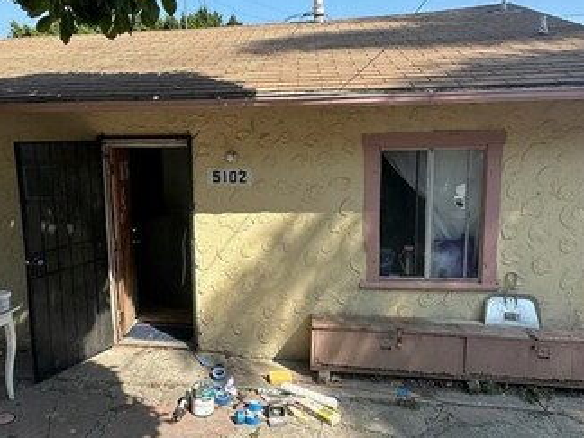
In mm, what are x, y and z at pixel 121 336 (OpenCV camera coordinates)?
(-2143, 1457, 6074)

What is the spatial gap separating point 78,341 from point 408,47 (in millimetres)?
5188

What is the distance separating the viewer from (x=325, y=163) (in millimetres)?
5333

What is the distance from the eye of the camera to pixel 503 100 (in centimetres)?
451

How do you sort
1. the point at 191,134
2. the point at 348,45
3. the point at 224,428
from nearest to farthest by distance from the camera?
1. the point at 224,428
2. the point at 191,134
3. the point at 348,45

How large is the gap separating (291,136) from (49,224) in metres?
2.66

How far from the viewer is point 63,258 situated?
507 cm

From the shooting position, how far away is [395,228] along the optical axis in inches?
216

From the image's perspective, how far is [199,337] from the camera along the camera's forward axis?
18.8 ft

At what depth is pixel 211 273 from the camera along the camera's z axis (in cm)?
563

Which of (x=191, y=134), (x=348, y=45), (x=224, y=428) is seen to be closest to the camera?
(x=224, y=428)

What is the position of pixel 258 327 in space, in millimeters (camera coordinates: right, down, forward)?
(-402, 1221, 5676)

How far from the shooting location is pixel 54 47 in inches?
308

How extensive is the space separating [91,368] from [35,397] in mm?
724

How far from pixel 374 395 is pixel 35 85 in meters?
4.84

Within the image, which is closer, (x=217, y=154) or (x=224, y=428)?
(x=224, y=428)

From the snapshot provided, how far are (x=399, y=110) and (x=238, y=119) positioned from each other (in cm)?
167

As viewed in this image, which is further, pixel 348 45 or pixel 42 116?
pixel 348 45

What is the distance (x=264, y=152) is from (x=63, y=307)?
2.70 metres

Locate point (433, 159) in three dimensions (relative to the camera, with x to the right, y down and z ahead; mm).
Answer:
(1447, -628, 5364)

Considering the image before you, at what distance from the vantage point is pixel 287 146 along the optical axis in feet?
17.5

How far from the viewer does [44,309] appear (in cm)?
486
